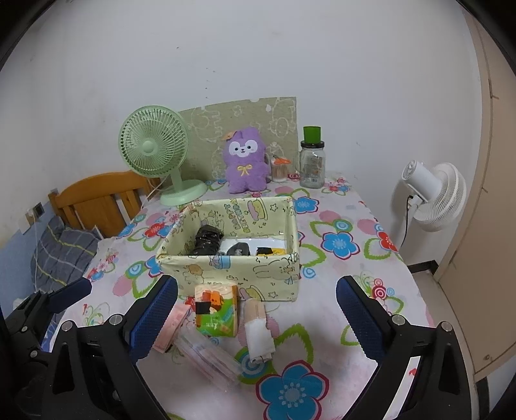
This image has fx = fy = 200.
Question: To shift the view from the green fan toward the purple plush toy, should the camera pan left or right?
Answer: right

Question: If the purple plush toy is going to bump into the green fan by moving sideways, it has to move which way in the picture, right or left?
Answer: left

